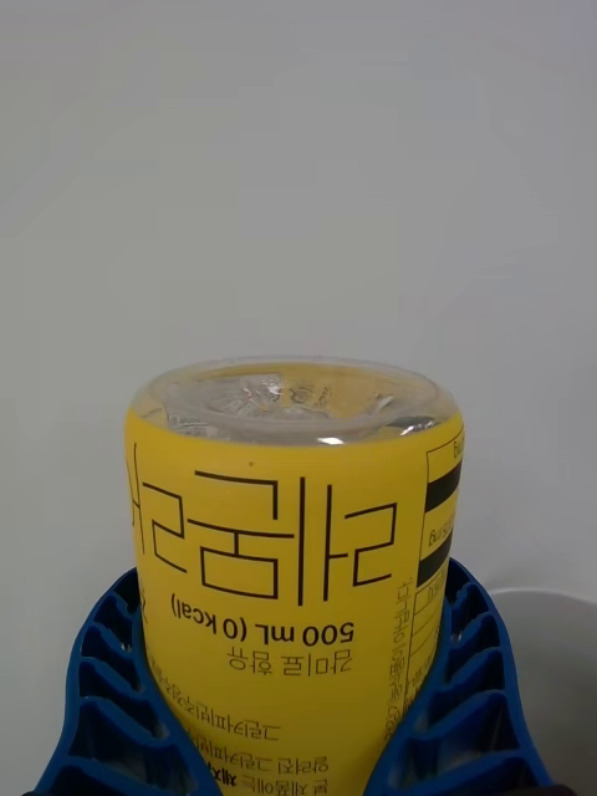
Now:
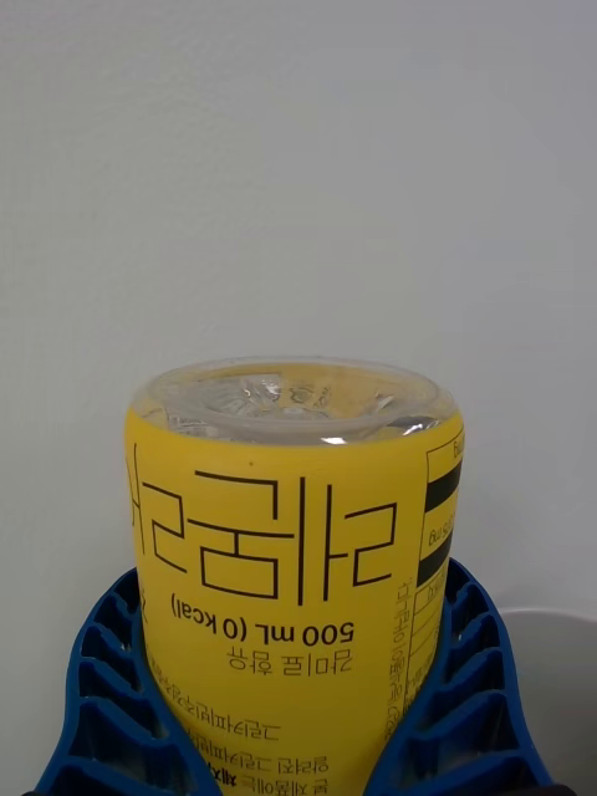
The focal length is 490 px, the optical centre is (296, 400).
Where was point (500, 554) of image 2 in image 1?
[489, 546]
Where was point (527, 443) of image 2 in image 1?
[507, 455]
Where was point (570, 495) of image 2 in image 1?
[547, 494]
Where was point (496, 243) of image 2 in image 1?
[470, 303]
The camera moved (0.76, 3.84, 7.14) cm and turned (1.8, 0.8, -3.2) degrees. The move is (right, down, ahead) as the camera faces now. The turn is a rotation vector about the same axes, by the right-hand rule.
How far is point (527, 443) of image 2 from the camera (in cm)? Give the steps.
Match in image 1: (507, 455)
Lens distortion: small
Without the rotation = (507, 455) rotated by (-1.8, -0.8, 3.2) degrees = (496, 482)
Shift in y = 482 − 443 = 39 px
Pixels from centre = 482 − 400 = 82 px
Depth = (focal length × move down − pixels from centre × move ahead) ÷ shift = (490 × 3.84 − 82 × 7.14) ÷ 39 = (1881.6 − 585.48) ÷ 39 = 1296.12 ÷ 39 = 33.2 cm
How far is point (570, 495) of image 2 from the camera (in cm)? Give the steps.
Match in image 1: (547, 494)
Lens distortion: small
Without the rotation = (547, 494) rotated by (-1.8, -0.8, 3.2) degrees = (534, 523)
Shift in x = 534 − 570 = -36 px
Pixels from centre = 534 − 296 = 238 px
Depth = (focal length × move right − pixels from centre × move ahead) ÷ shift = (490 × 0.76 − 238 × 7.14) ÷ (-36) = (372.4 − 1699.32) ÷ (-36) = -1326.92 ÷ (-36) = 36.9 cm
